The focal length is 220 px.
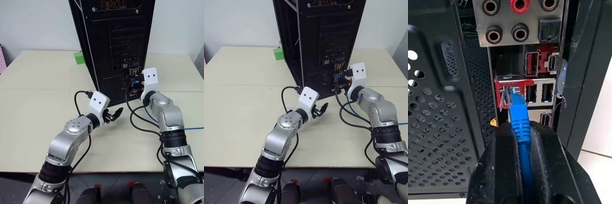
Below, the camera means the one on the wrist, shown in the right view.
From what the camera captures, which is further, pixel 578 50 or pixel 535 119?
pixel 535 119

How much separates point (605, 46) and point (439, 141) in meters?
0.11

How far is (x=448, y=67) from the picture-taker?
106 millimetres

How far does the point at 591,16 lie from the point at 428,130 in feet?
0.34

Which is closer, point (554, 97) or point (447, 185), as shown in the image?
point (554, 97)

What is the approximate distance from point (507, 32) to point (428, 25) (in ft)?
0.11

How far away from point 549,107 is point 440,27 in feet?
0.23

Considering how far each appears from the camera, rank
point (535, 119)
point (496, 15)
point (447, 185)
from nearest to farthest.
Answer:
point (496, 15), point (535, 119), point (447, 185)

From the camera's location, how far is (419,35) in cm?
8.9

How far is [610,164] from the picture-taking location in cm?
22.3

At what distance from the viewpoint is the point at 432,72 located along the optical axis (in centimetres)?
10.1

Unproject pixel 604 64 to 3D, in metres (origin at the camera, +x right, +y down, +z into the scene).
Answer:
(0.043, -0.017, 0.101)

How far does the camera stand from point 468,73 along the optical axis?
105mm

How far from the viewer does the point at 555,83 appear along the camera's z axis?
113 millimetres

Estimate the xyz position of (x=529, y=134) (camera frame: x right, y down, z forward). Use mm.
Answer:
(8, 13, 89)

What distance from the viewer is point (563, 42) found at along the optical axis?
3.92 inches

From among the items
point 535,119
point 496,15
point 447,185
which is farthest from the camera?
point 447,185

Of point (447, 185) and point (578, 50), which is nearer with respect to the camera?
point (578, 50)

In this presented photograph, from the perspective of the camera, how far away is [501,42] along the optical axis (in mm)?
99

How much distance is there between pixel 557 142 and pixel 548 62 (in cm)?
4.7

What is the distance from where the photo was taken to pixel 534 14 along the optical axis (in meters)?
0.09

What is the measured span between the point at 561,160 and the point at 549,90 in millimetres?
55

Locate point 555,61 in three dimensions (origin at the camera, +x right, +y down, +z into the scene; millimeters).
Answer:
(22, -19, 106)
